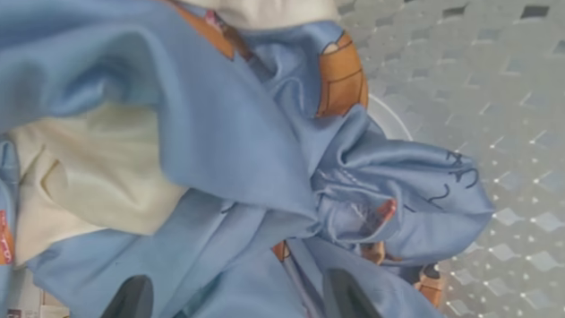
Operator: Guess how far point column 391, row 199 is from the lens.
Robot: Its depth is about 12.7cm.
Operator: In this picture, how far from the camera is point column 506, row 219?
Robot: The depth is 14.8cm.
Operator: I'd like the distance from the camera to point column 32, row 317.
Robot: Looks like 14.3cm.
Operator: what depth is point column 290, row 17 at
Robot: It's roughly 11.5cm from the lens.
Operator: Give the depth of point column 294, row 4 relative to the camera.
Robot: It's about 11.3cm away.
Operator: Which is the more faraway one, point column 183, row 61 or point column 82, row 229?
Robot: Point column 82, row 229, it's more distant.
